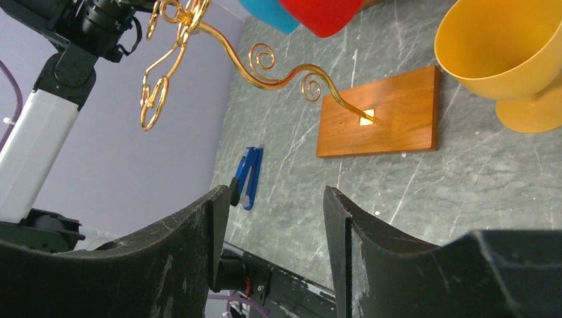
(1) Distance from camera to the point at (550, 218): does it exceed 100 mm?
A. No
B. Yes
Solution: B
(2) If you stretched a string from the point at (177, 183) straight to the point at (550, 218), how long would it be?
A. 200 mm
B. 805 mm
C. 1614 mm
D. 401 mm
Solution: B
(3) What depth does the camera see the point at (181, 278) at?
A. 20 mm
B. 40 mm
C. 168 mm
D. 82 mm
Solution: D
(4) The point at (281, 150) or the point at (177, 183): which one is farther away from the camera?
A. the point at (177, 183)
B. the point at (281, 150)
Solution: A
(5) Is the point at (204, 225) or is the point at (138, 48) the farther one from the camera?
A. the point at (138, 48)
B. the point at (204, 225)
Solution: A
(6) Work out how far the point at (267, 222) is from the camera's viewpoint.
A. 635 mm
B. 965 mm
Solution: A
